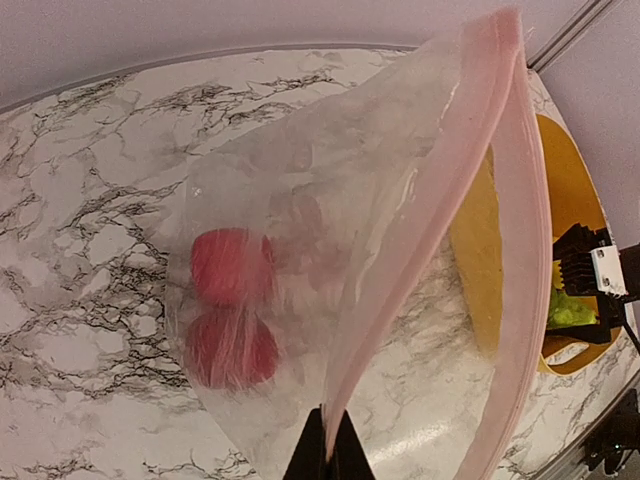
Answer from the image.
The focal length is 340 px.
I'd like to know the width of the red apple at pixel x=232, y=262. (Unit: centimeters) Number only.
7.9
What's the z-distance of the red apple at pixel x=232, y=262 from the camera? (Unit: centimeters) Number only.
31.3
